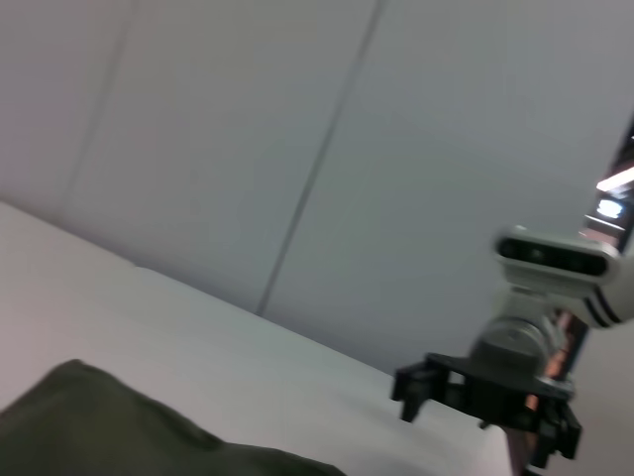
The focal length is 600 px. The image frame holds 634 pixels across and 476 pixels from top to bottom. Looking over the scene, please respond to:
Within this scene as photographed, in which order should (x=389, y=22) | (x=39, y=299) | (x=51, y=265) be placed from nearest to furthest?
(x=39, y=299) < (x=51, y=265) < (x=389, y=22)

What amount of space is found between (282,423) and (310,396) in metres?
0.103

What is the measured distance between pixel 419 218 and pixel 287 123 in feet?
0.815

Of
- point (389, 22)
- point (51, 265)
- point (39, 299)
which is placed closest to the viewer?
point (39, 299)

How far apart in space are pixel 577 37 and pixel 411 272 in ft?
1.303

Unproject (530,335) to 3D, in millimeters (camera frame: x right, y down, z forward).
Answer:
(184, 78, 507)

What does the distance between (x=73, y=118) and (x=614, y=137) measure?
2.730ft

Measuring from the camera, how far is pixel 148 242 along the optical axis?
38.92 inches

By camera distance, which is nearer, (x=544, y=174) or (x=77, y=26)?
(x=544, y=174)

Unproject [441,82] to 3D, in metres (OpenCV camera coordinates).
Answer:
(0.192, -0.233, 0.889)

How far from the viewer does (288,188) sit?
92.9 centimetres

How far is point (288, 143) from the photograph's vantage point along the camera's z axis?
92.9 centimetres

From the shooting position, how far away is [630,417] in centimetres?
129.2

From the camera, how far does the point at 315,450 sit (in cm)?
52.6

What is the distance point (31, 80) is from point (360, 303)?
2.198 ft

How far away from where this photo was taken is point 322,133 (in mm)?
918

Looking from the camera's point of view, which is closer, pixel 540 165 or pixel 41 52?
pixel 540 165

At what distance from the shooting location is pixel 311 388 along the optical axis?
0.682 metres

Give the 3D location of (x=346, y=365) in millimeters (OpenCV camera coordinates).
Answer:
(49, 169, 829)

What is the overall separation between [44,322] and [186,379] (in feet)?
0.475

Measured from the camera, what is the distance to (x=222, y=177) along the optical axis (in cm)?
95.5

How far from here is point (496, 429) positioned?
797mm
